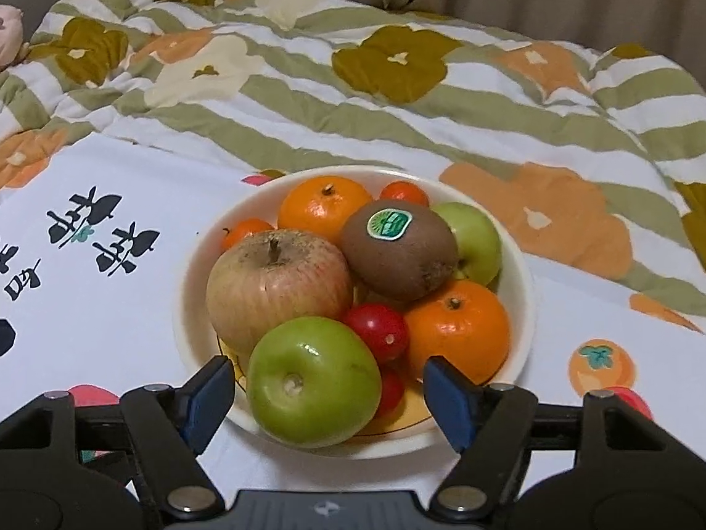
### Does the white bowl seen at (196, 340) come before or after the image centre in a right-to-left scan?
After

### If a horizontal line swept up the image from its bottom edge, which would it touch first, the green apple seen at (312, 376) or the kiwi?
The green apple

